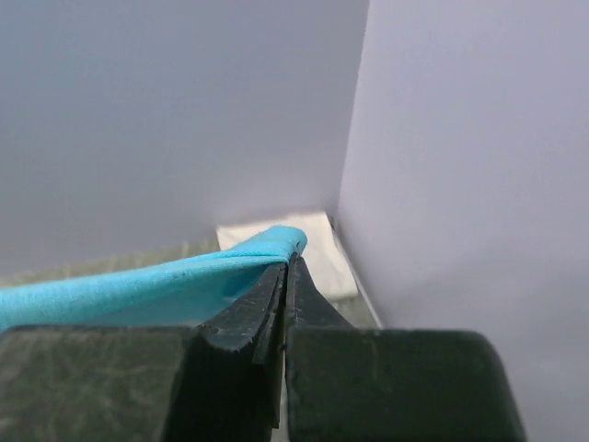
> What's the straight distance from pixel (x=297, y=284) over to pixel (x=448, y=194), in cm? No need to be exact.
41 centimetres
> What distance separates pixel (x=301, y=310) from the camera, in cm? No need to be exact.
9 centimetres
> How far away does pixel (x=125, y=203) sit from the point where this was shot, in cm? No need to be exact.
69 centimetres
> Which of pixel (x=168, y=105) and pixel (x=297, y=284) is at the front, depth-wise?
pixel (x=297, y=284)
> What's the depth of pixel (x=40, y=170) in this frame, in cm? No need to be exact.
60 centimetres
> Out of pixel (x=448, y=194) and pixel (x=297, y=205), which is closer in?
pixel (x=448, y=194)
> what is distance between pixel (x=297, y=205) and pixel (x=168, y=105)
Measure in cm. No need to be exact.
37 centimetres
